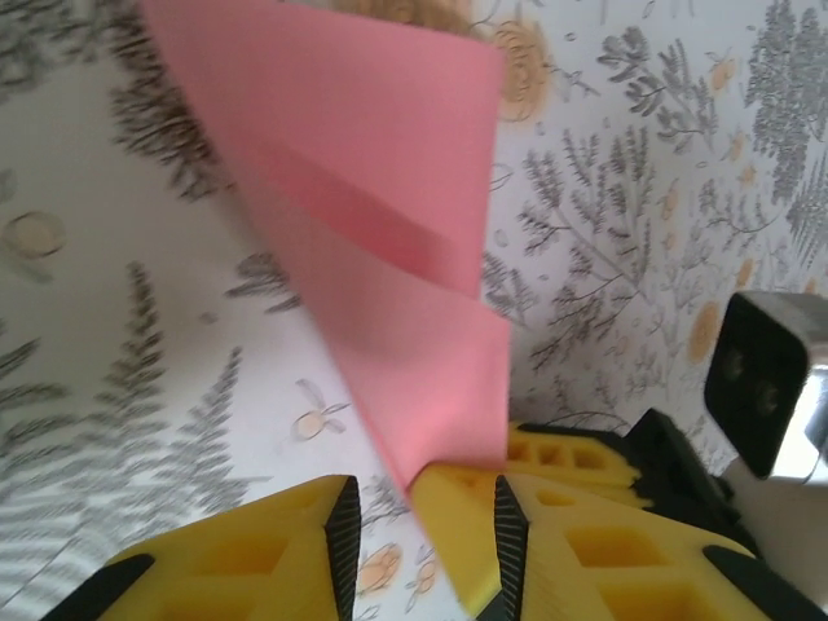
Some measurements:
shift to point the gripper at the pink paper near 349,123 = 1.7 centimeters to the left and 6.0 centimeters up
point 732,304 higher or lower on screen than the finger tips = higher
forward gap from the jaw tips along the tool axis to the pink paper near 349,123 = 5.0 centimeters
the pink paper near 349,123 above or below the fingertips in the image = above
